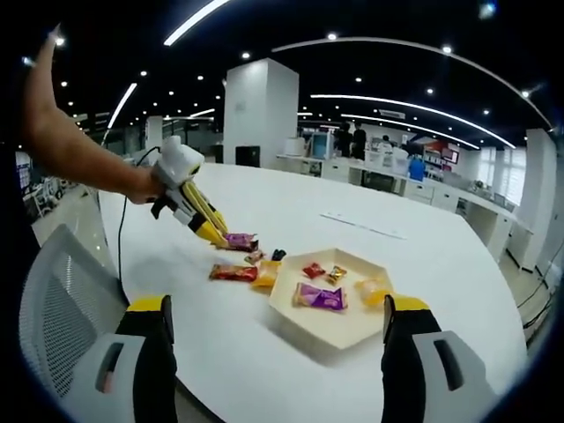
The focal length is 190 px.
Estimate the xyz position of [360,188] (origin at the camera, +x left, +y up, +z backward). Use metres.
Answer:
(-0.509, 0.169, -1.071)

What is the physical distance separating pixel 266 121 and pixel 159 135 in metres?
4.745

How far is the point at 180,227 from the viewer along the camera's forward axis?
0.482 m

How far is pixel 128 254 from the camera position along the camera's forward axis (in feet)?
1.089

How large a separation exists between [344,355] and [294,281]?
0.157 m

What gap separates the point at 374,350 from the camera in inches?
7.01

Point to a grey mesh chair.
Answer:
(53, 291)

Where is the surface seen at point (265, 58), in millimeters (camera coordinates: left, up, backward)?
(216, 2556, -2226)

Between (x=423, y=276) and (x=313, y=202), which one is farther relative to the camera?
(x=313, y=202)

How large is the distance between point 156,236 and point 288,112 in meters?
3.280

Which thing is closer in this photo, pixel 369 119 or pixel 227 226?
pixel 227 226

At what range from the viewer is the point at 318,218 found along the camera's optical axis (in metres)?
0.597

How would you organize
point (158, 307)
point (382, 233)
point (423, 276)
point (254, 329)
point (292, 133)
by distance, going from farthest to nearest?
point (292, 133) → point (382, 233) → point (423, 276) → point (254, 329) → point (158, 307)

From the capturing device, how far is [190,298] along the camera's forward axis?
25.8 cm

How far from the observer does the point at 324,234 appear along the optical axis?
1.610ft

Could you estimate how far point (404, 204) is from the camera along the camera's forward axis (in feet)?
2.712

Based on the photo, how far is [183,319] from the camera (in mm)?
217

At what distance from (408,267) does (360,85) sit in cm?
489.0
